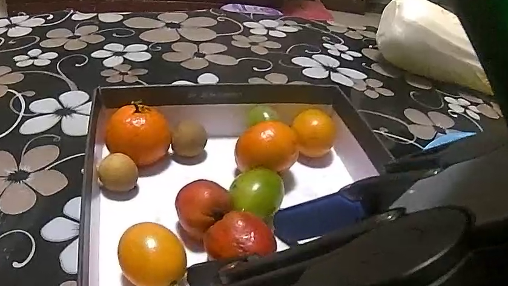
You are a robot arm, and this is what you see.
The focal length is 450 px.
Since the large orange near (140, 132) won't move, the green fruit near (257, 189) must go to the left in the image to meet it.
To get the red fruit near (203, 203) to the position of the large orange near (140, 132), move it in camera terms 3.8 cm left, 4.4 cm up and 4.3 cm forward.
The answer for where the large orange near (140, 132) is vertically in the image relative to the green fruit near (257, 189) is up.
